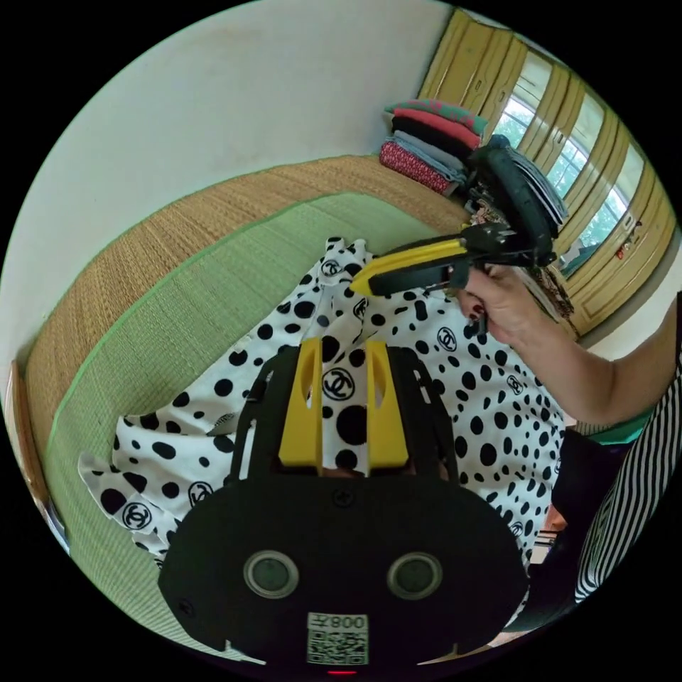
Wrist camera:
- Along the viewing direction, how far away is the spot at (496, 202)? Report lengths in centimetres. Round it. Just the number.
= 50
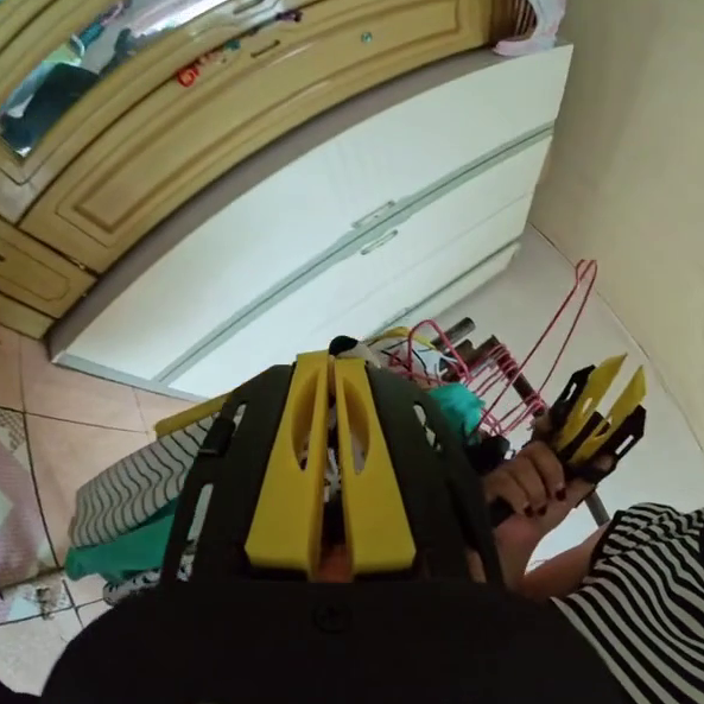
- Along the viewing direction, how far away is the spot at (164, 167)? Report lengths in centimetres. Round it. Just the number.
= 97
